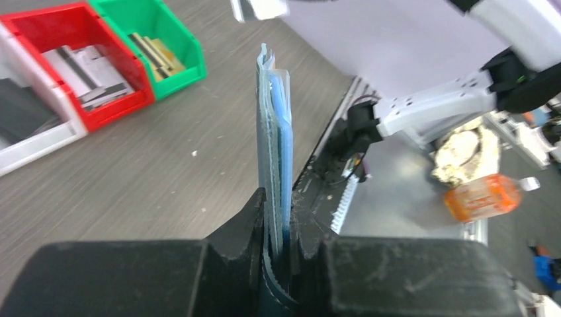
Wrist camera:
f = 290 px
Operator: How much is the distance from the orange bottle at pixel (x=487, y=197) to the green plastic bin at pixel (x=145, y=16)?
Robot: About 88.9 cm.
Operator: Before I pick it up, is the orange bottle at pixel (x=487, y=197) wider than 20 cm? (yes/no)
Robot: No.
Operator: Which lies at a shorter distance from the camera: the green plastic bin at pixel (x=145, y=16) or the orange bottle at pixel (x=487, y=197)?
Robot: The green plastic bin.
